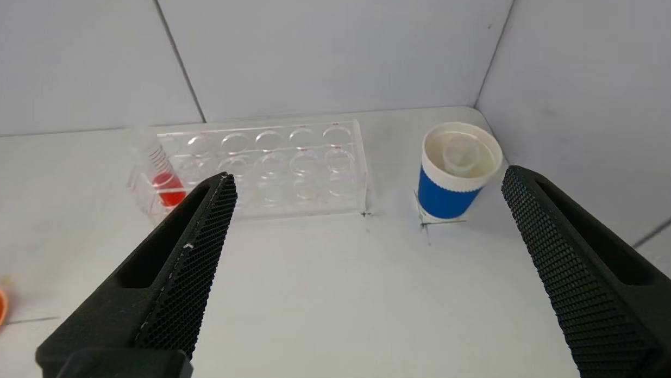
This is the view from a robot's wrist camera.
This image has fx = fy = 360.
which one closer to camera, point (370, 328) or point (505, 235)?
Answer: It's point (370, 328).
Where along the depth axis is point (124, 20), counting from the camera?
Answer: Its depth is about 38.9 cm.
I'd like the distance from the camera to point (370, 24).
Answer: Maybe 41.6 cm.
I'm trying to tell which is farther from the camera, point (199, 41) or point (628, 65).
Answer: I think point (199, 41).
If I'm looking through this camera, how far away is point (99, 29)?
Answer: I'd say 39.4 cm.
